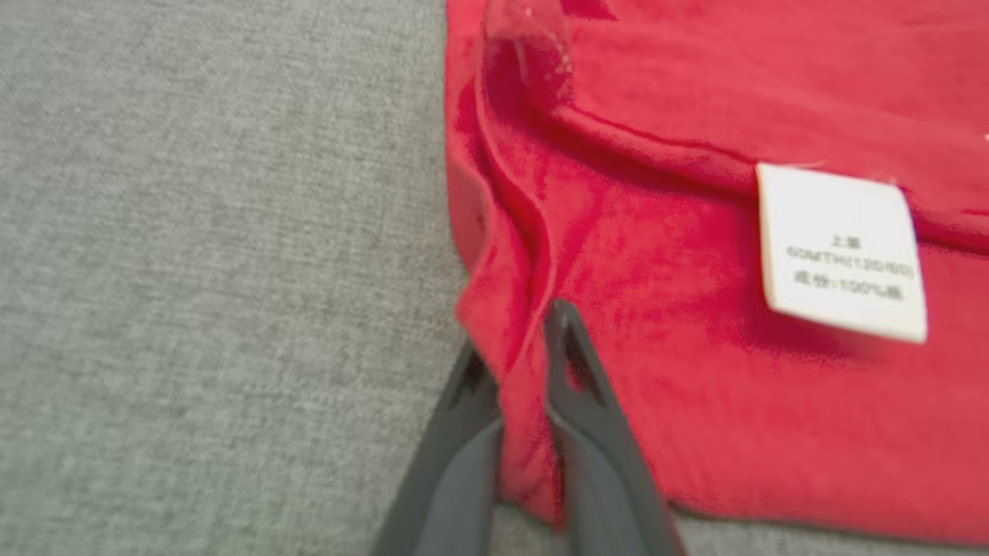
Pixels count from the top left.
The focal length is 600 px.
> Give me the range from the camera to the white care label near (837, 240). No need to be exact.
4 inches
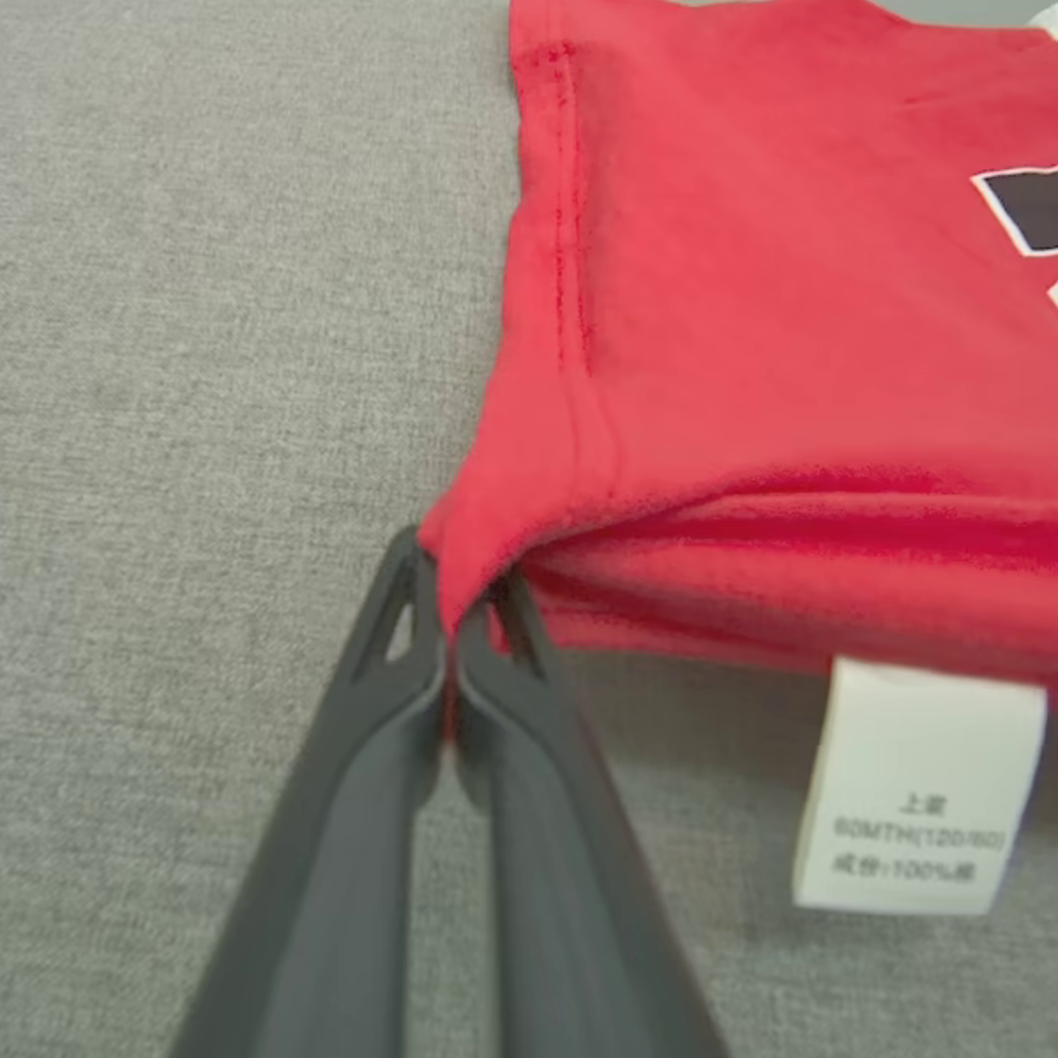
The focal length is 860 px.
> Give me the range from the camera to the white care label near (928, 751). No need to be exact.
4 inches
